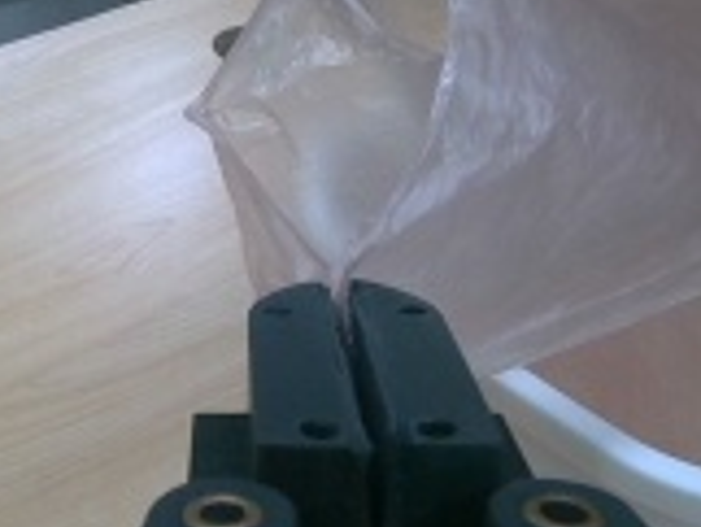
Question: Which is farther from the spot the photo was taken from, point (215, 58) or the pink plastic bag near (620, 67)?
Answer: Seen from the camera, of point (215, 58) and the pink plastic bag near (620, 67) the further one is point (215, 58).

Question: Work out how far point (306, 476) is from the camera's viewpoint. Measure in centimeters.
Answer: Point (306, 476) lies at roughly 8 cm from the camera.

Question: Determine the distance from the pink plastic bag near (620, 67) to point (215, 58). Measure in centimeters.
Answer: The Euclidean distance from the pink plastic bag near (620, 67) to point (215, 58) measures 41 cm.

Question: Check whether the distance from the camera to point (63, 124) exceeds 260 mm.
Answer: Yes.

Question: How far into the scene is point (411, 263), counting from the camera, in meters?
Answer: From the lens, point (411, 263) is about 0.13 m away.

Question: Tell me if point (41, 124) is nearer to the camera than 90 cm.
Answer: Yes.

